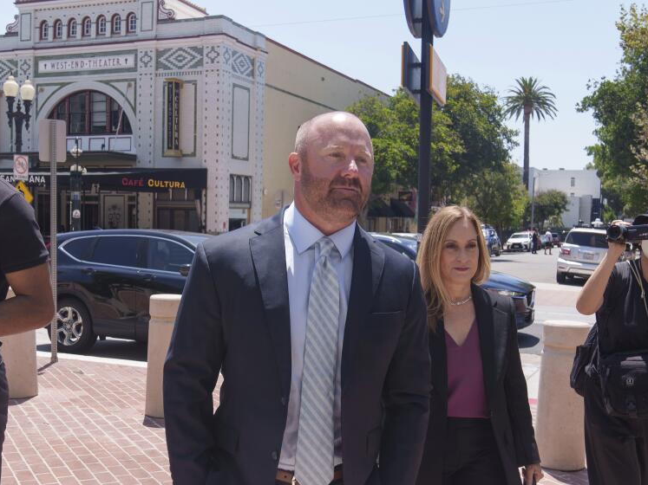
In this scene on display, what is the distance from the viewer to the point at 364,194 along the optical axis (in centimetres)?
251

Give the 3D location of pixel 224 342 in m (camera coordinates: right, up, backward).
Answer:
(-0.32, -0.32, -2.48)

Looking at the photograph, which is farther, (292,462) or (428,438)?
(428,438)

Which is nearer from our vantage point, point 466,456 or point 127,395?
point 466,456

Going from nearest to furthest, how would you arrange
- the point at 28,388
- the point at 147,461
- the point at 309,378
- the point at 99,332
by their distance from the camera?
the point at 309,378, the point at 147,461, the point at 28,388, the point at 99,332

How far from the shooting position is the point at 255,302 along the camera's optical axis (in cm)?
238

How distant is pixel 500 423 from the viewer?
10.8ft

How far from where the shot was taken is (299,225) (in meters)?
2.55

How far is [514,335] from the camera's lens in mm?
3512

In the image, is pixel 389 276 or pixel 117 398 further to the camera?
pixel 117 398

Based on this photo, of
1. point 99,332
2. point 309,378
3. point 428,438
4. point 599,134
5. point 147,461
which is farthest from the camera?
point 599,134

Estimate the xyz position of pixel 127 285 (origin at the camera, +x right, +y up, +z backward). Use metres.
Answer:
(-2.53, -0.55, -9.89)

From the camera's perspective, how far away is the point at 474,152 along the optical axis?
139 ft

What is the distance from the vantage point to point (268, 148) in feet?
118

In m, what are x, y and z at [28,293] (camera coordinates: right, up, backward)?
(-1.07, -0.18, -2.78)

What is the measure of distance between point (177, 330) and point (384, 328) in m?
0.66

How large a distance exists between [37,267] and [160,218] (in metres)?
31.0

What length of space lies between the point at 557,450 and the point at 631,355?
2.26 metres

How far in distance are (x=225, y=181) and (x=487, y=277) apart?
1147 inches

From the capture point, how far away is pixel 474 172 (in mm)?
43111

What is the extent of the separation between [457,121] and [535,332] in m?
29.8

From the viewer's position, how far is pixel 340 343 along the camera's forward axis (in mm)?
2421

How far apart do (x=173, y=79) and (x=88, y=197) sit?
23.0 ft
